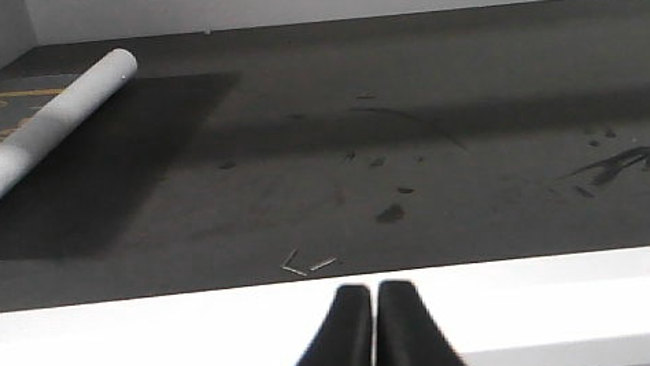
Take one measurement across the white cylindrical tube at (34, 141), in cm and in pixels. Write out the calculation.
Actual size: about 3.0 cm
Edges: (21, 127), (46, 154)
Size in pixels = sqrt((46 - 21)^2 + (154 - 127)^2) = 37 px
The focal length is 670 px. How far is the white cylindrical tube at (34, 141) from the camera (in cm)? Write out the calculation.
Distance = focal length * actual size / size in pixels = 670 * 3.0 / 37 = 54.3 cm
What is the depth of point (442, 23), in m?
0.96
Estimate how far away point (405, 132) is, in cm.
60.2
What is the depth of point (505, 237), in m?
0.43
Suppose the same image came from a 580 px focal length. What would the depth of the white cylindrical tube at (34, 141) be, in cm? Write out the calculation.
Distance = focal length * actual size / size in pixels = 580 * 3.0 / 37 = 47.0 cm
